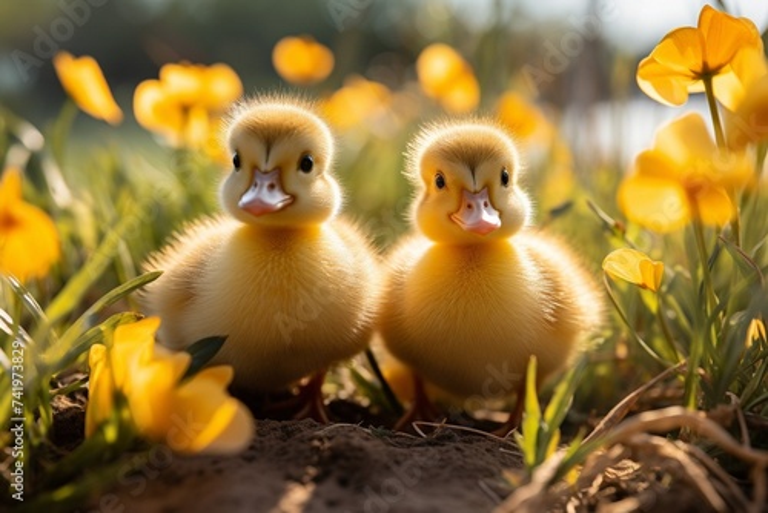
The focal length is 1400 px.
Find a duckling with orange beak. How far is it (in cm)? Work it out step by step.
Position in the image: (272, 257)
Edges: (263, 389), (281, 97)
Apparent span = √((281 − 263)² + (389 − 97)²) = 293 px
Physical span ≈ 11.2 cm
Distance = focal length × physical span ÷ apparent span = 1400 × 11.2 ÷ 293 = 53.5 cm
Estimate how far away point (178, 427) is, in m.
0.443
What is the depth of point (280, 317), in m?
0.527
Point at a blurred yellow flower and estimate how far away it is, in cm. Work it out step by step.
Position in the image: (165, 393)
Edges: (89, 354), (249, 440)
Apparent span = √((249 − 89)² + (440 − 354)²) = 182 px
Physical span ≈ 5.8 cm
Distance = focal length × physical span ÷ apparent span = 1400 × 5.8 ÷ 182 = 44.6 cm
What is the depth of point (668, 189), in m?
0.463
